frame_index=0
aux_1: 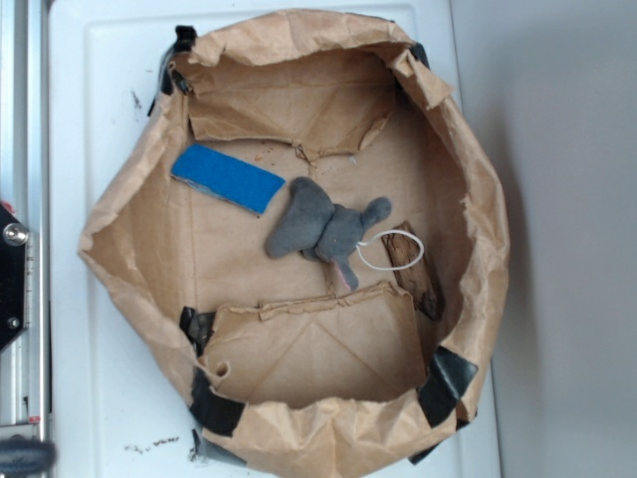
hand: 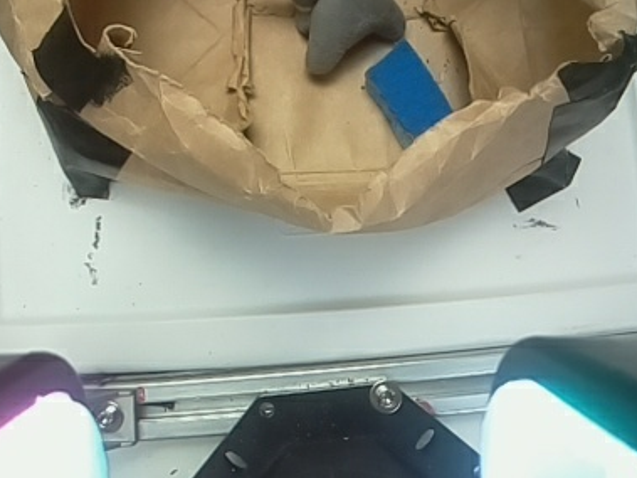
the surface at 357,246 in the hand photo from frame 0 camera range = 33.5 centimeters.
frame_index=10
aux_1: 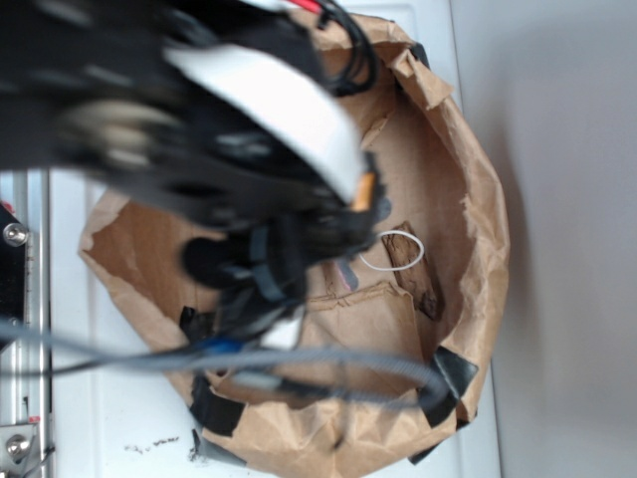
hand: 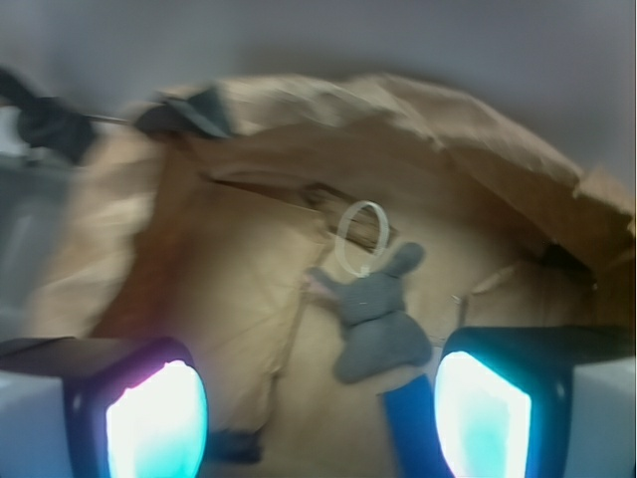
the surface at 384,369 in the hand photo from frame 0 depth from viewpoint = 33.4 centimeters.
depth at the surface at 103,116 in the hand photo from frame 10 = 30.4 centimeters.
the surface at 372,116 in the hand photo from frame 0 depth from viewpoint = 31.8 centimeters.
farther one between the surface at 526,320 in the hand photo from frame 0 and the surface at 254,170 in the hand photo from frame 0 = The surface at 526,320 in the hand photo from frame 0.
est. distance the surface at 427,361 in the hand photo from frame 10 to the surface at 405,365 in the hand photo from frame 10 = 1.4 centimeters.
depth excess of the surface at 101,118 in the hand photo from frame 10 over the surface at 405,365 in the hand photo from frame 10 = 10.3 centimeters.
